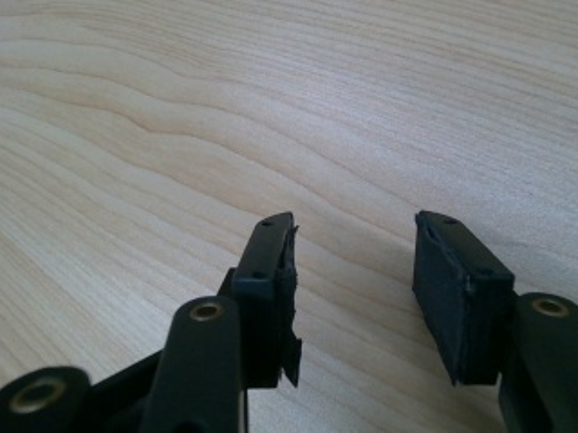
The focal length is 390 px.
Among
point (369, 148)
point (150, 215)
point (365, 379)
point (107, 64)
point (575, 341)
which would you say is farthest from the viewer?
point (107, 64)

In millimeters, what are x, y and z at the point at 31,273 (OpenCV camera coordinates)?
(-102, 23, 164)

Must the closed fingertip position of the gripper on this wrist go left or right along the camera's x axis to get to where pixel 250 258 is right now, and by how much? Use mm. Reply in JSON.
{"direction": "left", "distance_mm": 26}

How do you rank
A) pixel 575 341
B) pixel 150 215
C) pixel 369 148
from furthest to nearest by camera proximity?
pixel 150 215 > pixel 369 148 > pixel 575 341

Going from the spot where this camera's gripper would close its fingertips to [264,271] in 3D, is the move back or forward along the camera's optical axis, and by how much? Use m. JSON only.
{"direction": "back", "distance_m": 0.037}

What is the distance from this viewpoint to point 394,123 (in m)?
0.133

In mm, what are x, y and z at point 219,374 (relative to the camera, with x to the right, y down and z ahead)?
(-10, 23, 57)

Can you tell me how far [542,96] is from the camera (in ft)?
0.389

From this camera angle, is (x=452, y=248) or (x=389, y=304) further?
(x=389, y=304)

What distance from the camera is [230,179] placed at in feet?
0.483

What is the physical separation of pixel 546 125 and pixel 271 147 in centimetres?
9.2

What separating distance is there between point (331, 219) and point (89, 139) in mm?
115

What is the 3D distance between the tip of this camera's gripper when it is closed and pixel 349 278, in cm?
1.6

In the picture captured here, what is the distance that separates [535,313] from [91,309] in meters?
0.144

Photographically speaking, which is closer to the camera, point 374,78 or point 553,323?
point 553,323

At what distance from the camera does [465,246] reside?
77 millimetres

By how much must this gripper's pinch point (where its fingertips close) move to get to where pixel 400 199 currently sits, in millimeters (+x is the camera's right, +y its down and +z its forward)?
(18, -14, 13)

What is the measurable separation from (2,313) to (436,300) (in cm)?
16.5

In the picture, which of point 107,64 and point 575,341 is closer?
point 575,341

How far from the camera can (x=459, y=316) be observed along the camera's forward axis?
7.1 centimetres

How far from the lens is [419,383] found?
107 mm

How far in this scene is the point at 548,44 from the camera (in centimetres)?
12.2

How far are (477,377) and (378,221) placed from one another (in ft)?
0.198

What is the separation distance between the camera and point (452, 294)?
7.4cm

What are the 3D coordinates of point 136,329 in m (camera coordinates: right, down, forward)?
(-0.053, 0.040, 0.141)

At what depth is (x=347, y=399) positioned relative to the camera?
0.112 metres

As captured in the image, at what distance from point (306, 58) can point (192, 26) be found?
59mm
